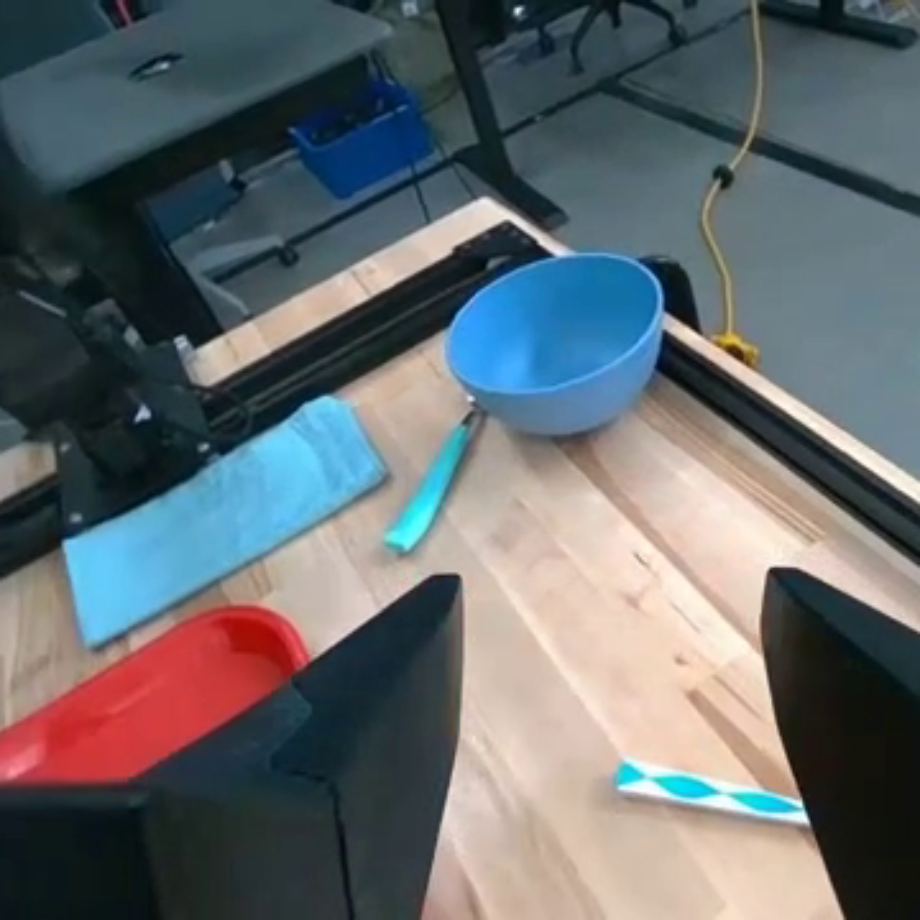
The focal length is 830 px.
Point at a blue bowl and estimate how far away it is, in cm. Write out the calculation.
Pixel: (558, 330)
Opposite edges: (448, 345), (660, 345)
Apparent span = 660 - 448 = 212 px
True span ~ 14.7 cm
Distance = focal length * true span / apparent span = 830 * 14.7 / 212 = 57.6 cm
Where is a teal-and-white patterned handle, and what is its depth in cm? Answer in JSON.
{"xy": [660, 783], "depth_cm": 38.3}
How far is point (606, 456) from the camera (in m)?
0.56
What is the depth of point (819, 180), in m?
2.34
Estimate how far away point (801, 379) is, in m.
1.79
